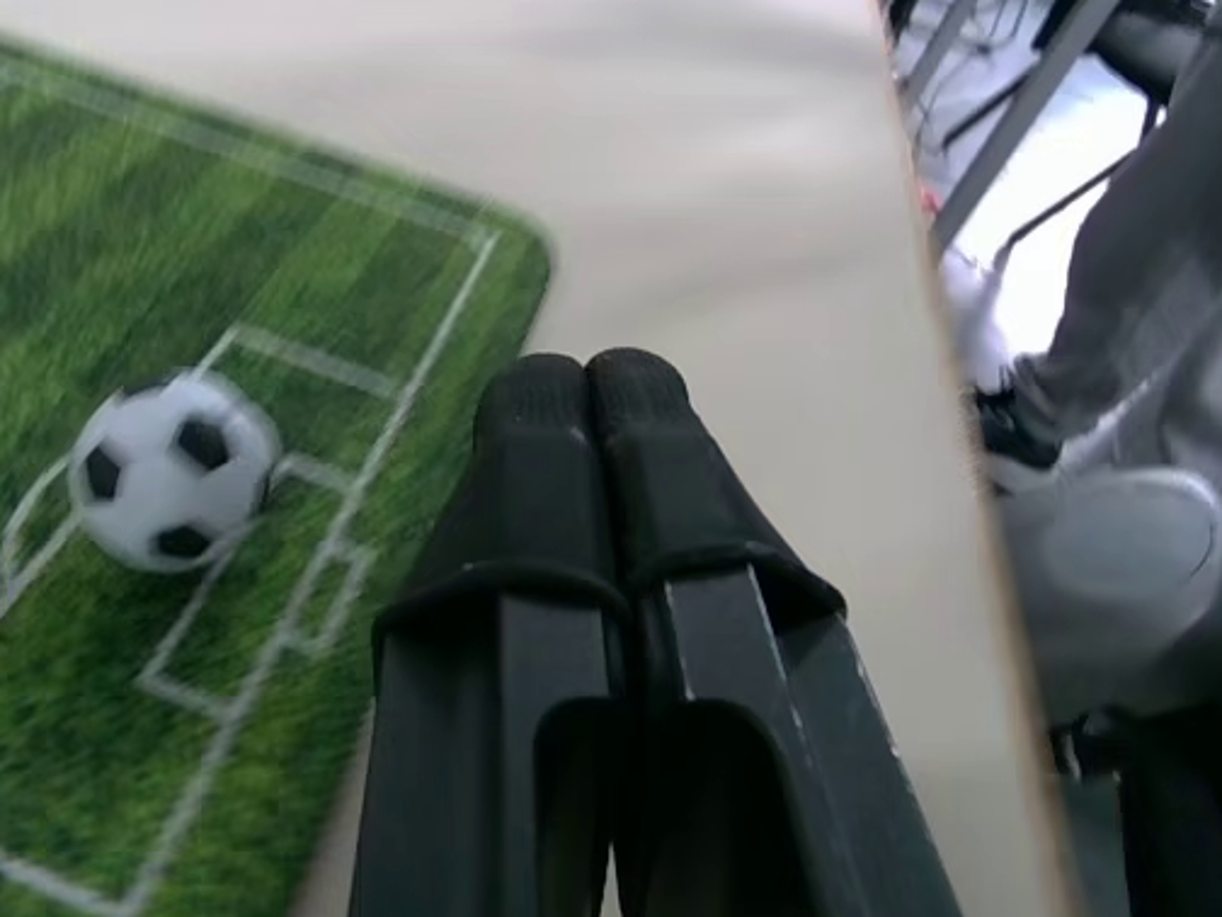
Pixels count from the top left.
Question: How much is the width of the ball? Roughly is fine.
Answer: Approximately 1 inch.

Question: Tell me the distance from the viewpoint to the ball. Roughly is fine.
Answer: The depth is 5 inches.

